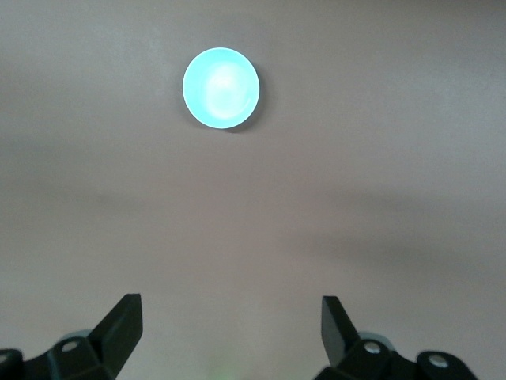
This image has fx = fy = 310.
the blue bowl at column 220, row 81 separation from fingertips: 42.0 cm.
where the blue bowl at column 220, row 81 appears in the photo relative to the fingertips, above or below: Above.
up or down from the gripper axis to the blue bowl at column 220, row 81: Up.
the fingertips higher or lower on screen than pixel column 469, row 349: Higher.
